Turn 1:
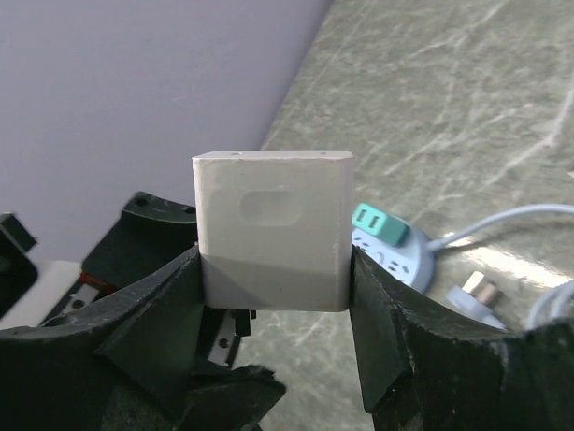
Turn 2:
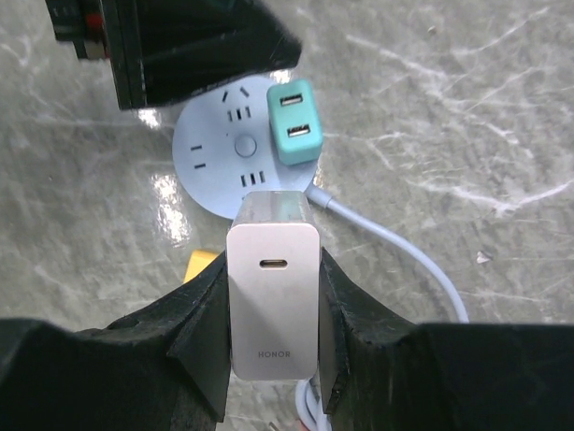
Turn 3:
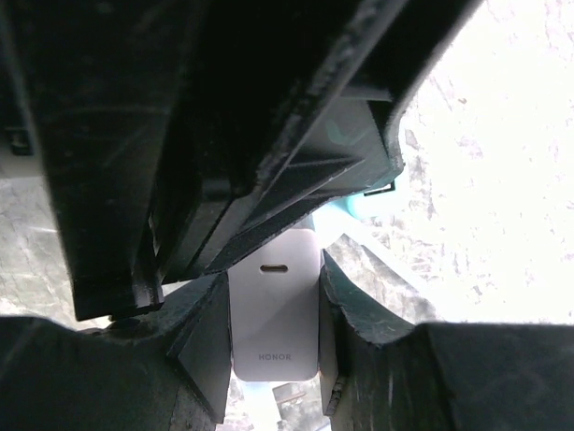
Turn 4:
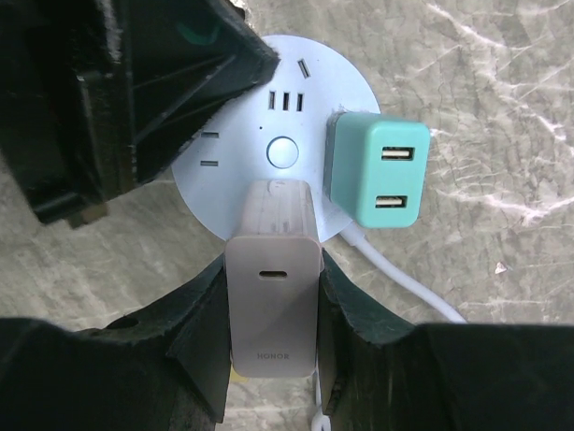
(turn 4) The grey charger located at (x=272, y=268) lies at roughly 11.1 centimeters from the camera.
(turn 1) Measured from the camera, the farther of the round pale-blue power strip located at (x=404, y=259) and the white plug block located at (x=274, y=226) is the round pale-blue power strip.
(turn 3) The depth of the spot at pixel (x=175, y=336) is 7.1 centimeters.
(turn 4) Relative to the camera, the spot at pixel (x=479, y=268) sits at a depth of 24.7 centimeters.
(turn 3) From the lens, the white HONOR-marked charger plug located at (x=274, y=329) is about 12.3 centimeters away.
